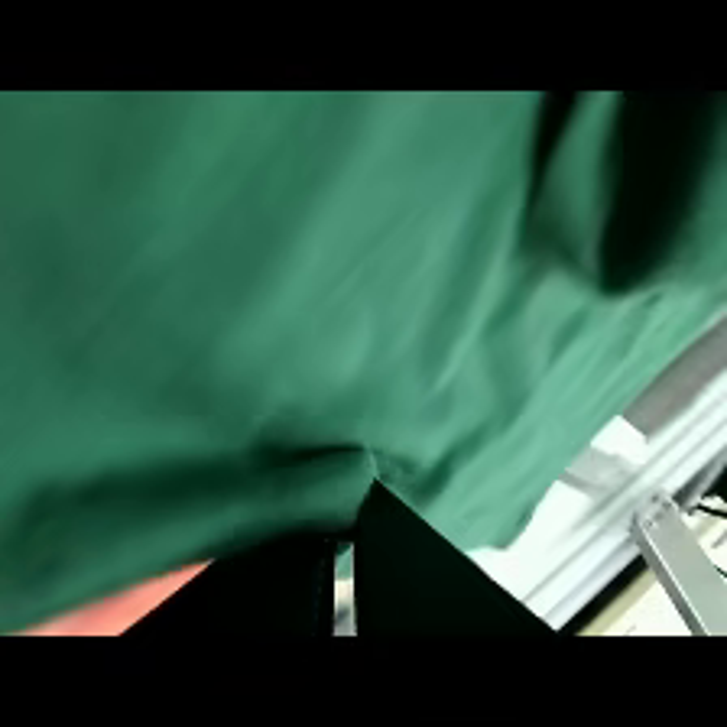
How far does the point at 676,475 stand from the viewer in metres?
0.512

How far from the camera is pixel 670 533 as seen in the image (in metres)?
0.501

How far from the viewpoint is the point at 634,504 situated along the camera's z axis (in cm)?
49.2

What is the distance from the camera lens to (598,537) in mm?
487

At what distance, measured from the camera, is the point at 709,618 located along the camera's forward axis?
1.522 ft

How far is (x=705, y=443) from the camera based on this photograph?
0.508 m

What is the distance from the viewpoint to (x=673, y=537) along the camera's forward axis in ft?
1.640
